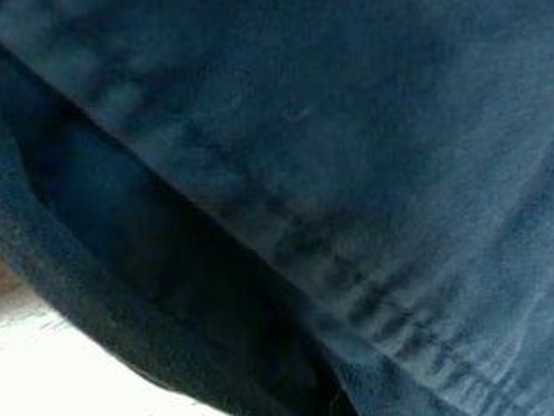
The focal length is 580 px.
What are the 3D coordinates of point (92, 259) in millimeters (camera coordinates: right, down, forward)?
(-35, 10, 111)

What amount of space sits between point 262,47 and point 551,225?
3.38 inches

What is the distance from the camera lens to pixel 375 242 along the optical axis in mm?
124

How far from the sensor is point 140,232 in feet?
0.378

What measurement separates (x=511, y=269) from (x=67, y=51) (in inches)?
4.34

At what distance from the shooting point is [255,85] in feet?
0.363

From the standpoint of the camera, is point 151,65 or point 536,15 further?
point 536,15

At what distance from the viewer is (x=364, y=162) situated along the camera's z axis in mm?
120

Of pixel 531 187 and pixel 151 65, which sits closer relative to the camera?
pixel 151 65

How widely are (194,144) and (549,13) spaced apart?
0.084 meters

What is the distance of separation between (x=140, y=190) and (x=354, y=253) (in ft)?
0.150

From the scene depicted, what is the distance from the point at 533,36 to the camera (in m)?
0.127

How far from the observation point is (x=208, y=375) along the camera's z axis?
0.116 m

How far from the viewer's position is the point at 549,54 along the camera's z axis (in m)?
0.130

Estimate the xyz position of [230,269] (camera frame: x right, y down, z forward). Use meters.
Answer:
(-0.010, 0.013, 0.122)

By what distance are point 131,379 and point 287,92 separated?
0.227 ft

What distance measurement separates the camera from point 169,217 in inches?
4.59

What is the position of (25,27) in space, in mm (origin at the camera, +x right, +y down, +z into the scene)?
(-42, -30, 99)

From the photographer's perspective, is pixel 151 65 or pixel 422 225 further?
pixel 422 225

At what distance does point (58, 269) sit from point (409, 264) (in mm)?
72

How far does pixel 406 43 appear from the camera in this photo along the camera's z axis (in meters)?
0.117
